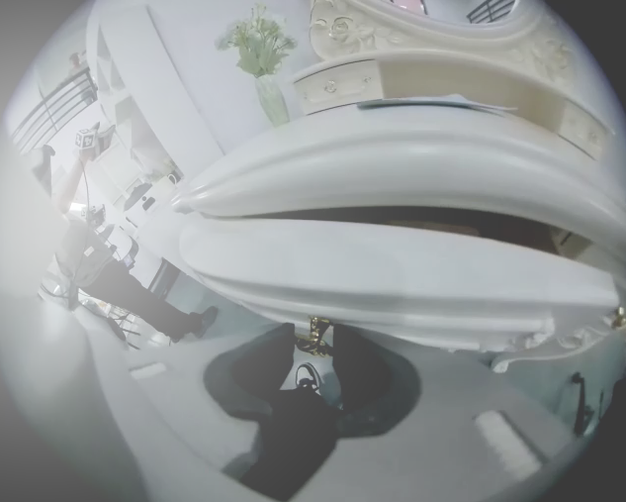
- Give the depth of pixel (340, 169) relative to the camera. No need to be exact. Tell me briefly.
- The camera's distance to pixel (340, 169) comes out to 6 centimeters.
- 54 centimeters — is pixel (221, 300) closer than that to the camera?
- no
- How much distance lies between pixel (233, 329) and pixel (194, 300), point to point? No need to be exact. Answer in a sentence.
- A straight line from pixel (233, 329) to pixel (194, 300) would be 70 centimeters long.
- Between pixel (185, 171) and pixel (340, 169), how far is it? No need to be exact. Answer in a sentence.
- Measured point to point, pixel (340, 169) and pixel (185, 171) are 88 centimeters apart.
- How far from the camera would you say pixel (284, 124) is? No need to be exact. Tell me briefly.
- The image puts pixel (284, 124) at a depth of 30 centimeters.
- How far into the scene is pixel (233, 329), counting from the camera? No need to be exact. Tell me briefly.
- The camera's distance to pixel (233, 329) comes out to 90 centimeters.
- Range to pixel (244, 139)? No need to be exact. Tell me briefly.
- The range from the camera to pixel (244, 139) is 58 centimeters.
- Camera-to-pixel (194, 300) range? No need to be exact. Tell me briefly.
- The camera's distance to pixel (194, 300) comes out to 121 centimeters.
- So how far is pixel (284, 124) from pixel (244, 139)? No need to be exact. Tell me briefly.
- The straight-line distance between pixel (284, 124) and pixel (244, 139) is 44 centimeters.
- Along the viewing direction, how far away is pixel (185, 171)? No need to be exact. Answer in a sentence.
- In this image, the depth of pixel (185, 171) is roughly 55 centimeters.
